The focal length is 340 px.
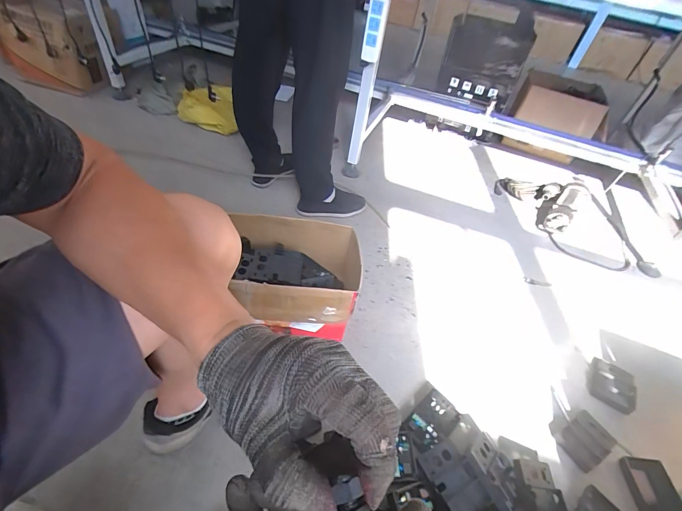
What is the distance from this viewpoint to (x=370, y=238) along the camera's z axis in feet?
3.827

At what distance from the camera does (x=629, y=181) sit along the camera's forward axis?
137.7 centimetres

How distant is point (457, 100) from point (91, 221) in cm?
157.2

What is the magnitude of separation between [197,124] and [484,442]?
1.548 meters

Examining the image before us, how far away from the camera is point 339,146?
1492 mm

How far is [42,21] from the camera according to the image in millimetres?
1361

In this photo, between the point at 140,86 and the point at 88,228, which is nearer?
the point at 88,228

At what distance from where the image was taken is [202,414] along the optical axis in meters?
0.623

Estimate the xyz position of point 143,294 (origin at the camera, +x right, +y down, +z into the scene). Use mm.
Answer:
(-159, 31, 278)

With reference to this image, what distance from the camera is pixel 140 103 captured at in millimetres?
1549

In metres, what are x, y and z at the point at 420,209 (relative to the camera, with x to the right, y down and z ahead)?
(0.316, -0.182, 1.375)

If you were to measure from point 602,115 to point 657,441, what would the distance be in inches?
45.85

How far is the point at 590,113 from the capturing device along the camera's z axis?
1.373m

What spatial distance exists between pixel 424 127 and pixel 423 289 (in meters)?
0.913

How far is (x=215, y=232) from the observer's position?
400 mm

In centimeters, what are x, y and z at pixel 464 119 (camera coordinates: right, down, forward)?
(53.8, -59.3, 150.2)

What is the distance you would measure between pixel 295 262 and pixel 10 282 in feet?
1.910

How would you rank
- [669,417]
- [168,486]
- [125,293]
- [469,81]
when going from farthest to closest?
[469,81] > [669,417] > [168,486] > [125,293]

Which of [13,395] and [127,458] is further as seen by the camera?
[127,458]

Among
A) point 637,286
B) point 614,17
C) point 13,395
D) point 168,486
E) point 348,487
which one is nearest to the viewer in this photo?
point 348,487

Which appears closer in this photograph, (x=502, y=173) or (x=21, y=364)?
(x=21, y=364)

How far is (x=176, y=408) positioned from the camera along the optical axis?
61.7 cm

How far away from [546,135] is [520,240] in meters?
0.515
